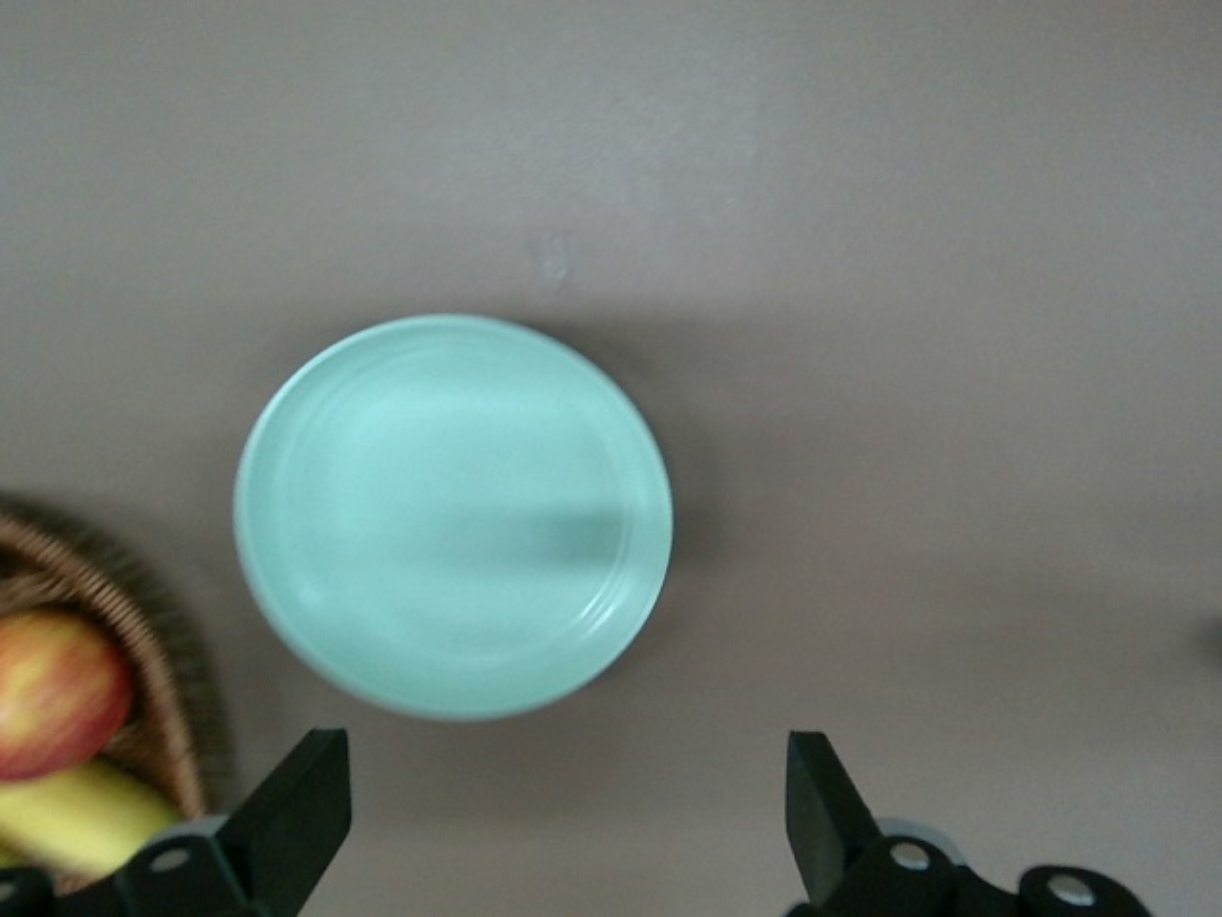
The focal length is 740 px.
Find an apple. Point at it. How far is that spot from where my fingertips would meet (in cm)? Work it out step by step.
Where the fingertips would meet: at (570, 746), depth ≈ 16.4 cm
Apple: at (60, 688), depth ≈ 31.6 cm
Ahead = object depth - fingertip depth = 31.6 - 16.4 = 15.2 cm
Right of the fingertips ≈ -22.9 cm
Down from the fingertips ≈ 3.3 cm
Total distance = sqrt(ahead^2 + right^2 + down^2) = sqrt(15.2^2 + (-22.9)^2 + 3.3^2) = 27.7 cm
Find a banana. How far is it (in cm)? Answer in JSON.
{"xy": [79, 810], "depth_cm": 35.3}
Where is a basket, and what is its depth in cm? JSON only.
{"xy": [79, 574], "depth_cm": 32.9}
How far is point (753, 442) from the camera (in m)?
0.362
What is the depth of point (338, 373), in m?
0.325
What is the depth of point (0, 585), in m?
0.355
